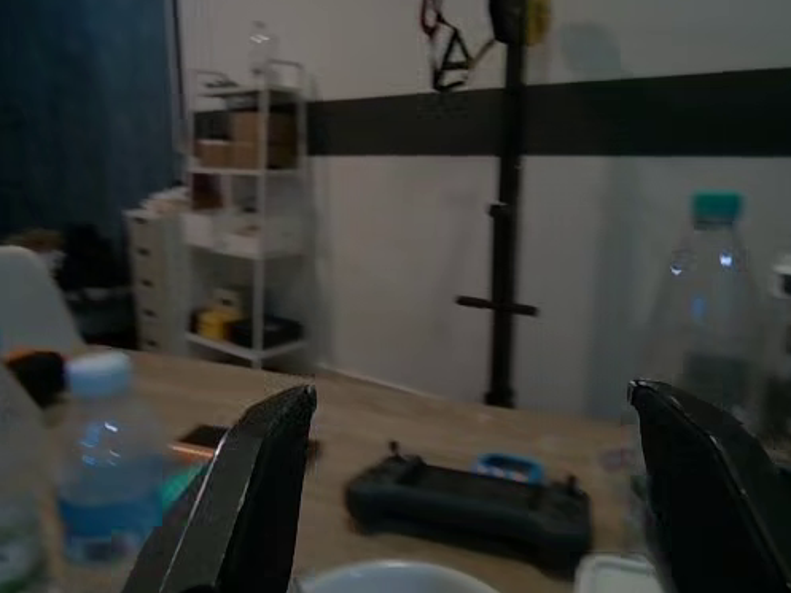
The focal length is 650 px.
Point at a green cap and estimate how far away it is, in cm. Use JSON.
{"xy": [712, 205], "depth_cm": 39.3}
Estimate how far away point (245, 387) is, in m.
0.886
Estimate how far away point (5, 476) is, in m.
0.339
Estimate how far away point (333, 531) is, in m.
0.545
